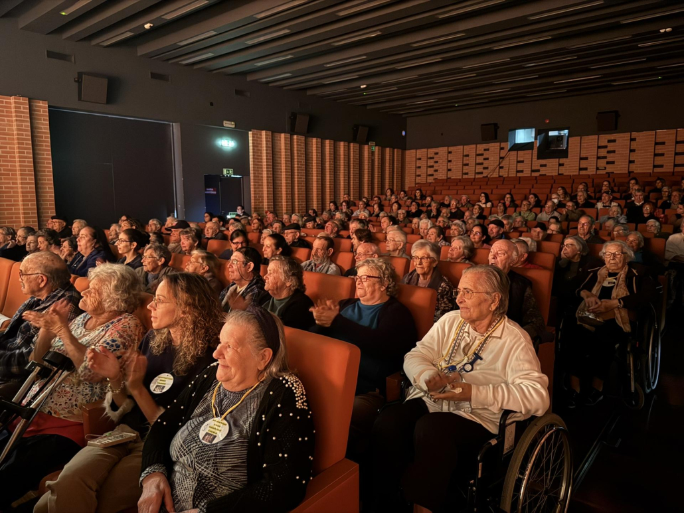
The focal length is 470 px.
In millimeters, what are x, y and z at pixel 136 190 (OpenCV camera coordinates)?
(-4481, -1448, 10211)

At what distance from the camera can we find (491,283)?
2.07m

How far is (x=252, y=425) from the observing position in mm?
1488

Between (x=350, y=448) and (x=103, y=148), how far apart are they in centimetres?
955

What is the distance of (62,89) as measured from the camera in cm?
861

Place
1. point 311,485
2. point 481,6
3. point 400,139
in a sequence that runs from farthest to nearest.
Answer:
point 400,139 → point 481,6 → point 311,485

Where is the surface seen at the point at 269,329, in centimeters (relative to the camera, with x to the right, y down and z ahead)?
(-25, 25, 161)

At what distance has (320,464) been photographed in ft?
5.08

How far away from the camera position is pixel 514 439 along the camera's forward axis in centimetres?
205

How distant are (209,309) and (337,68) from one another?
980 cm

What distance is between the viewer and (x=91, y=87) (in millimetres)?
8875

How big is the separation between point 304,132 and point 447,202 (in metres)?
4.63

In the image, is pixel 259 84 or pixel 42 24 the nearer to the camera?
pixel 42 24

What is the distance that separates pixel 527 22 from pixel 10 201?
361 inches

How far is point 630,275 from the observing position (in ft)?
11.2

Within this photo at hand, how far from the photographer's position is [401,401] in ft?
6.93

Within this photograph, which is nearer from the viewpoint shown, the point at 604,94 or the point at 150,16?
the point at 150,16

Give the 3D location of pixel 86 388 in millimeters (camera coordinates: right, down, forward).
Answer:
(-1137, 589, 2086)

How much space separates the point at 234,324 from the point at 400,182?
16462 mm

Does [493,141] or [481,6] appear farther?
[493,141]

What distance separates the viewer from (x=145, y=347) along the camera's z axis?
6.99 feet

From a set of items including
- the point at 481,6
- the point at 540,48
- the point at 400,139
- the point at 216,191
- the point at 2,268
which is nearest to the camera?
the point at 2,268

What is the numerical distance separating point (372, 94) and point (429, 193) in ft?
11.4
